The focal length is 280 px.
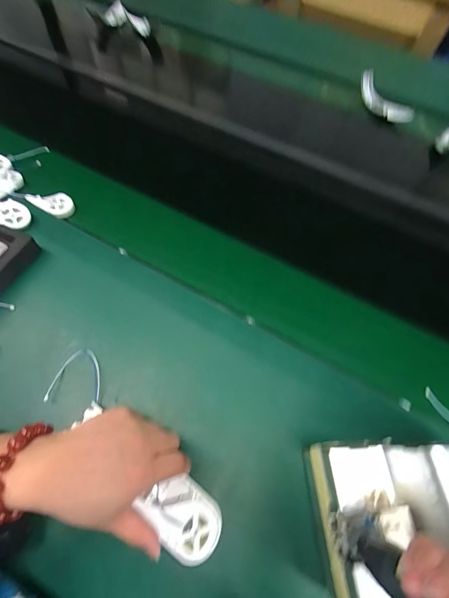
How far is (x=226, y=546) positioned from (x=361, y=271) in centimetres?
116.1

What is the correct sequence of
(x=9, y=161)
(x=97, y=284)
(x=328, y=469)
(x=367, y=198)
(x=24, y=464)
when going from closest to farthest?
1. (x=24, y=464)
2. (x=328, y=469)
3. (x=97, y=284)
4. (x=9, y=161)
5. (x=367, y=198)

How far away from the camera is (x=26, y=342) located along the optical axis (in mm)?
395

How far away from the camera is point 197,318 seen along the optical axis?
1.398 ft

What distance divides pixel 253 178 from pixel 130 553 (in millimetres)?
1237

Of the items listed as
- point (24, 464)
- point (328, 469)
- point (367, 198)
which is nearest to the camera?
point (24, 464)

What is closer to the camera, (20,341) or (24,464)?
(24,464)

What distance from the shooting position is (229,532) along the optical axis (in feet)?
1.036

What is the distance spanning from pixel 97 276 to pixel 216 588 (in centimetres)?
41.2

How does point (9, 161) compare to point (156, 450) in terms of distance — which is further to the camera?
point (9, 161)

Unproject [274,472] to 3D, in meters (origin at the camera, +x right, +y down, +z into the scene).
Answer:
(0.058, 0.200, 0.339)

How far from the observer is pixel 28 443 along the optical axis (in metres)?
0.261

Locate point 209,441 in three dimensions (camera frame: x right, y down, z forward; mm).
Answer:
(-19, 172, 351)

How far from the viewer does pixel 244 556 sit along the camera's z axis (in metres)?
0.309

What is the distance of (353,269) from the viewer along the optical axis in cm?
123.4

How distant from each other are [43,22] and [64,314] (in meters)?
1.569

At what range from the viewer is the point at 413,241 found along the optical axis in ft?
3.542

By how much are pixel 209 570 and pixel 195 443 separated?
115 millimetres

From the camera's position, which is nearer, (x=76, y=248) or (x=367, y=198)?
(x=76, y=248)

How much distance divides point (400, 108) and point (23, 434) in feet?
3.326

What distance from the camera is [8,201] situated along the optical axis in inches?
17.68

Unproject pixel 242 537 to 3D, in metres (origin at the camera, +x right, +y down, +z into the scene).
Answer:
(0.019, 0.253, 0.315)

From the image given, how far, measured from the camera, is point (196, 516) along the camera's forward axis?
293 mm
